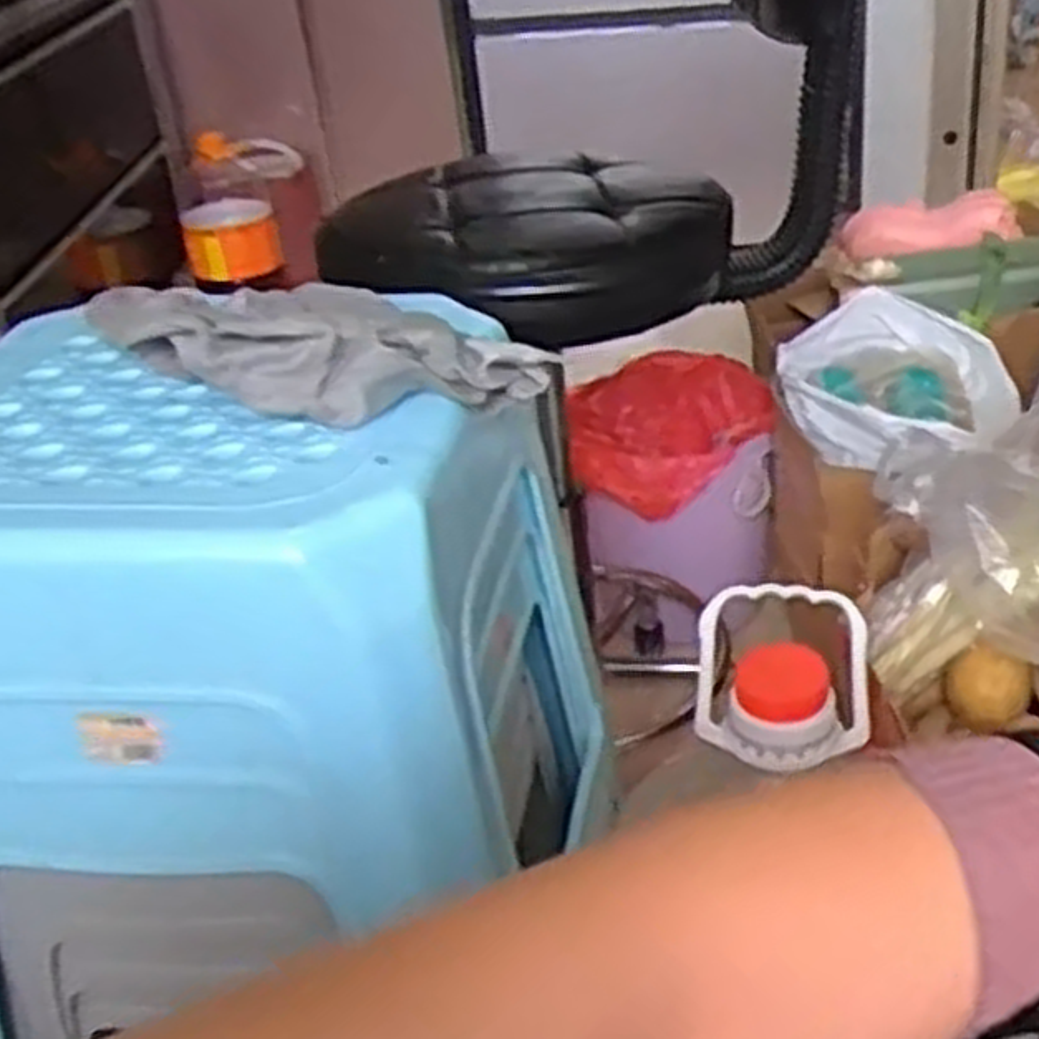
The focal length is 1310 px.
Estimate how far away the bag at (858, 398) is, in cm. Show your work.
Opposite edges: (785, 412), (996, 347)
Real span ≈ 23.0 cm
Span in the image = √((996 - 785)² + (412 - 347)²) = 221 px
Depth = focal length · real span / span in the image = 1310 · 23.0 / 221 = 136.3 cm
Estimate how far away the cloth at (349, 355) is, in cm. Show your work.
Opposite edges: (85, 316), (549, 388)
Real span ≈ 23.0 cm
Span in the image = √((549 - 85)² + (388 - 316)²) = 470 px
Depth = focal length · real span / span in the image = 1310 · 23.0 / 470 = 64.1 cm
